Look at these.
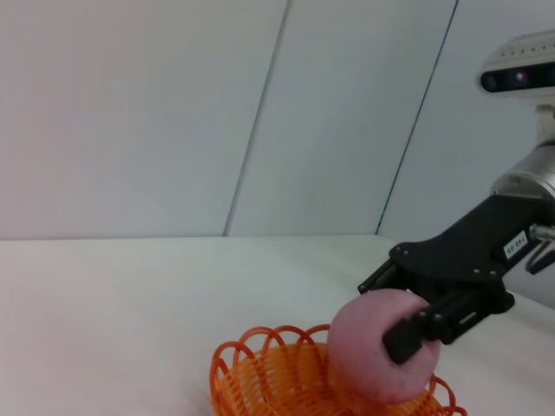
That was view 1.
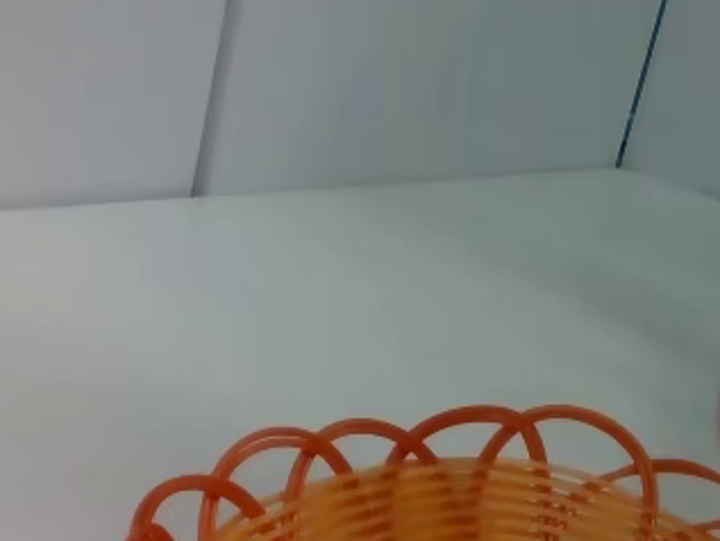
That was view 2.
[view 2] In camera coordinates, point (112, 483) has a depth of 0.359 m.
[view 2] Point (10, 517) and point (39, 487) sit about 0.016 m from each other.
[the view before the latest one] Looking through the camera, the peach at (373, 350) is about 0.280 m away.
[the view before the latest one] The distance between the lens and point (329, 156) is 0.730 m.
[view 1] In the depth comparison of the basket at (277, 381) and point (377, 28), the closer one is the basket at (277, 381).
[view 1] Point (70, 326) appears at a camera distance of 0.349 m.
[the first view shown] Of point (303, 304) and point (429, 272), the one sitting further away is point (303, 304).
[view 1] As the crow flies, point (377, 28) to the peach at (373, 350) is 0.534 m.
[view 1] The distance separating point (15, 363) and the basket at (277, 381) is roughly 0.149 m.
